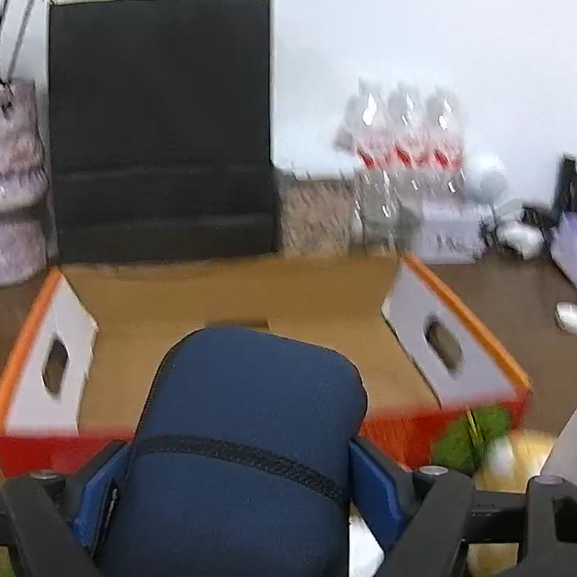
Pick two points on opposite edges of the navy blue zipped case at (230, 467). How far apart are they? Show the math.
Physical span ≈ 6.0 cm
Edges: (124, 456), (351, 480)
Apparent span = sqrt((351 - 124)^2 + (480 - 456)^2) = 228 px
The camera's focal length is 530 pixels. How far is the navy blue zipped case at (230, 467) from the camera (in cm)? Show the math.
Depth = focal length * physical span / apparent span = 530 * 6.0 / 228 = 13.9 cm
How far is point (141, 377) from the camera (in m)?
0.432
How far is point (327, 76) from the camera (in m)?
0.680
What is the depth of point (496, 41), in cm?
68.3
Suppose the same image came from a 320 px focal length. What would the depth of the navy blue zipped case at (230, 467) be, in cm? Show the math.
Depth = focal length * physical span / apparent span = 320 * 6.0 / 228 = 8.4 cm
